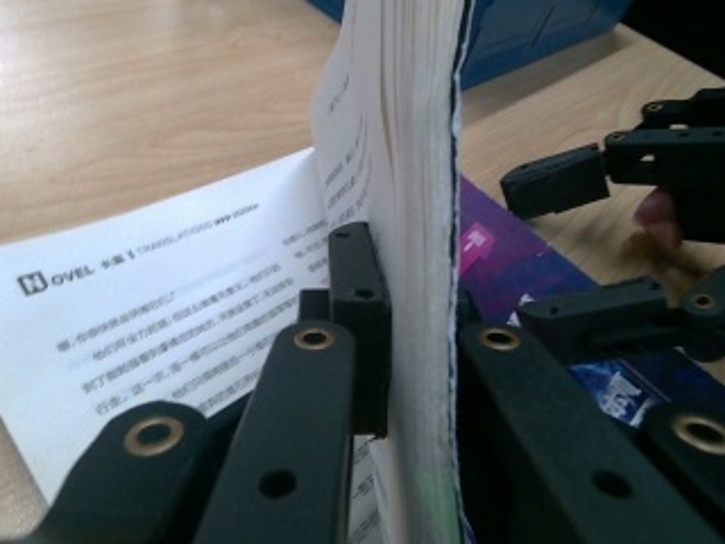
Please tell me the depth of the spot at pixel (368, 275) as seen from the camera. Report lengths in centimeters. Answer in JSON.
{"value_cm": 9.1}
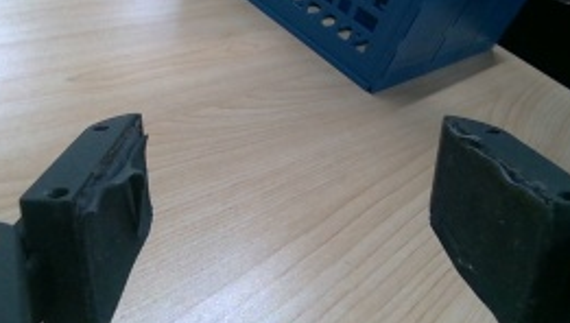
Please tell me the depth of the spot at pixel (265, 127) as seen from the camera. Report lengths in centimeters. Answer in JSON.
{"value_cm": 30.0}
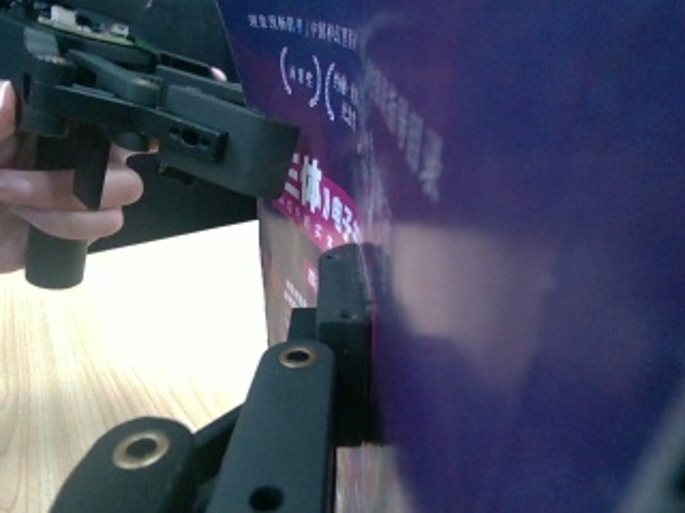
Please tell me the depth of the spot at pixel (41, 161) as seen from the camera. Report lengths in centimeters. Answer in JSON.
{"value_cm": 18.5}
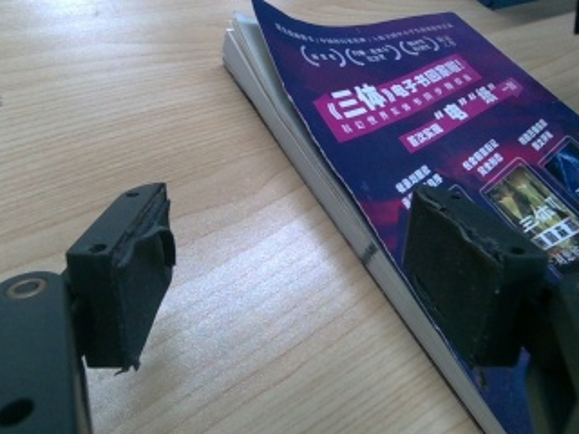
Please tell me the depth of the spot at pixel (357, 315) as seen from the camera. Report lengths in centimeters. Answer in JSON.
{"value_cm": 14.3}
